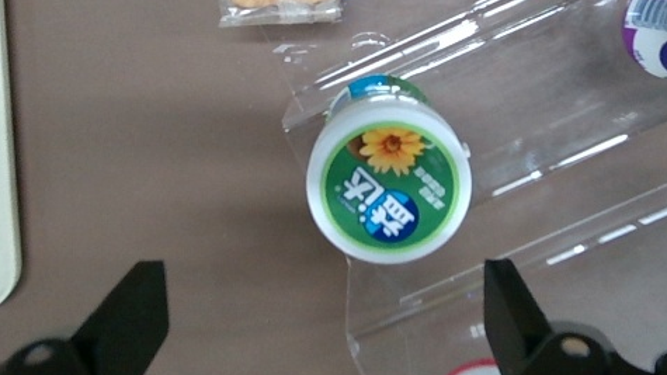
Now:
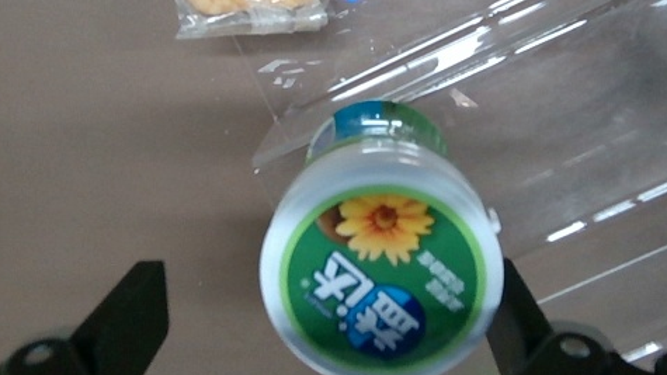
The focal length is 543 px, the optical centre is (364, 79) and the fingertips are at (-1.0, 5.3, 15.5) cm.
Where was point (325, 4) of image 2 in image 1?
[338, 1]
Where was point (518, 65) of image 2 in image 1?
[490, 50]
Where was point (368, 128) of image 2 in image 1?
[375, 91]
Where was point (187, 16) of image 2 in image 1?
[228, 8]
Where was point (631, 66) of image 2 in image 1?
[576, 52]
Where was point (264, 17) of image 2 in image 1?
[290, 10]
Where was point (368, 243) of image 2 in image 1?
[381, 161]
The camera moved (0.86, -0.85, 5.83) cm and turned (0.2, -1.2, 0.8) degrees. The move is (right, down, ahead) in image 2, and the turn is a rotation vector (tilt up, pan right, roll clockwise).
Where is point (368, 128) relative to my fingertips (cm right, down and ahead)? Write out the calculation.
Same point in image 1: (375, 91)
Lens distortion: small
With the camera's turn undone = (375, 91) rotated by (-0.2, 1.2, -0.8) degrees = (387, 93)
Disparity in y = 93 - 128 = -35 px
Pixels from centre = 93 - 79 = 14 px
Depth = (focal length * move down - pixels from centre * move ahead) / disparity = (543 * (-0.85) - 14 * 5.83) / (-35) = (-461.55 - 81.62) / (-35) = -543.17 / (-35) = 15.5 cm
Right of the camera = (x - centre x) * depth / focal length = (368 - 364) * 15.5 / 543 = 0.1 cm
Down from the camera = (y - centre y) * depth / focal length = (128 - 79) * 15.5 / 543 = 1.4 cm
Offset = (right, down, depth) - fingertips = (0.1, 1.4, 15.5) - (-1.0, 5.3, 15.5) = (1.1, -3.9, 0.0) cm
Between the fingers? no
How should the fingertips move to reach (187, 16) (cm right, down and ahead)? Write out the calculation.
Same point in image 1: (228, 8)
Lens distortion: small
With the camera's turn undone = (228, 8) rotated by (-0.2, 1.2, -0.8) degrees = (239, 12)
Disparity in x = 239 - 187 = 52 px
Pixels from centre = 239 - 364 = -125 px
Depth = (focal length * move right - pixels from centre * move ahead) / disparity = (543 * 0.86 - (-125) * 5.83) / 52 = (466.98 - (-728.75)) / 52 = 1195.73 / 52 = 23.0 cm
Right of the camera = (x - centre x) * depth / focal length = (187 - 364) * 23.0 / 543 = -7.5 cm
Down from the camera = (y - centre y) * depth / focal length = (16 - 79) * 23.0 / 543 = -2.7 cm
Offset = (right, down, depth) - fingertips = (-7.5, -2.7, 23.0) - (-1.0, 5.3, 15.5) = (-6.5, -8.0, 7.5) cm
Between the fingers? no
